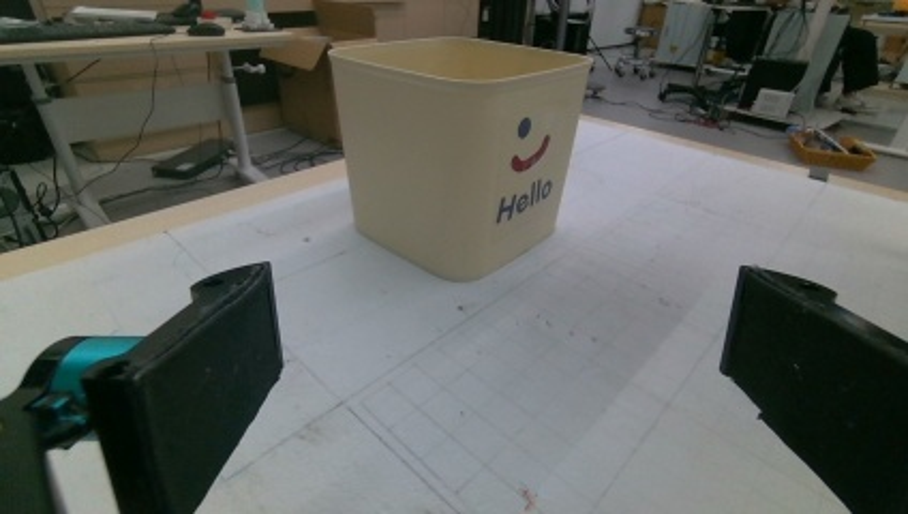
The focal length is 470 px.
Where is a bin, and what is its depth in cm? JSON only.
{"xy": [429, 161], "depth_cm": 31.7}
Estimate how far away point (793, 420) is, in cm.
7.9
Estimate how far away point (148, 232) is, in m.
0.401
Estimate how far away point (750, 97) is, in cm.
287.3
